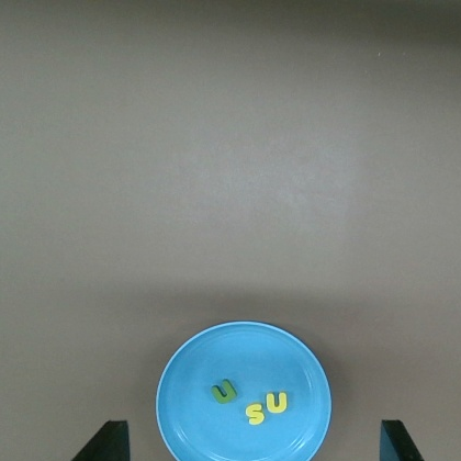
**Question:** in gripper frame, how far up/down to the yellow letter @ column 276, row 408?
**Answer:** down 132 millimetres

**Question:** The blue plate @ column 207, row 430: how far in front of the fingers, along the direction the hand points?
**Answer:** approximately 326 millimetres

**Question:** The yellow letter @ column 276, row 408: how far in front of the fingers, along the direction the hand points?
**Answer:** approximately 325 millimetres

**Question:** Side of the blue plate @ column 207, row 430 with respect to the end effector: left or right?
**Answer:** left

